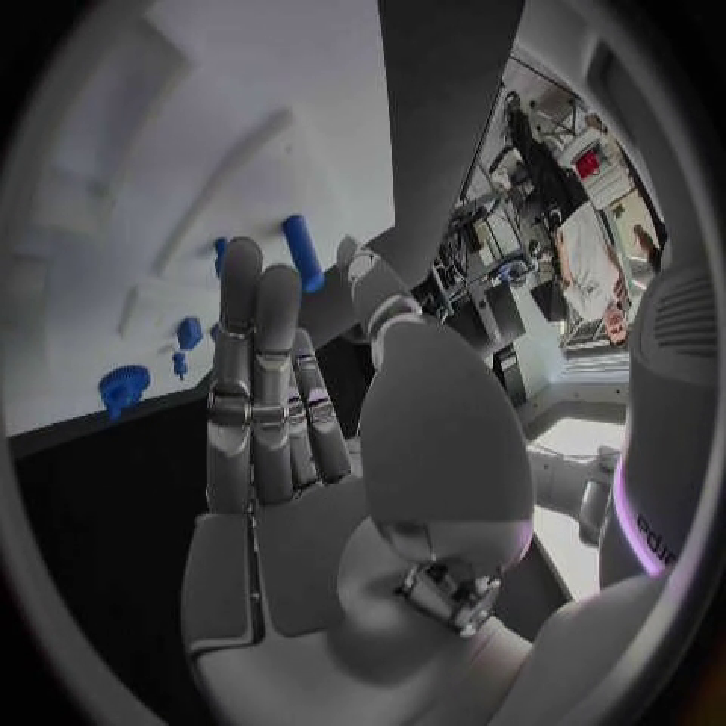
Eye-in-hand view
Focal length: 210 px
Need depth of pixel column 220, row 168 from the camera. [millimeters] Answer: Around 67 mm.
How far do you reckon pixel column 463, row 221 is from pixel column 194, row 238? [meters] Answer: The distance is about 1.346 m.
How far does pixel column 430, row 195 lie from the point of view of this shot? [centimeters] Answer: Pixel column 430, row 195 sits about 19.5 cm away.
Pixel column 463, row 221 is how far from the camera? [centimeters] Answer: Depth: 102.5 cm.
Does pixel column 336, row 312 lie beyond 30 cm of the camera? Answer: Yes
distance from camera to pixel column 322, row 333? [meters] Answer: I'd say 0.522 m.
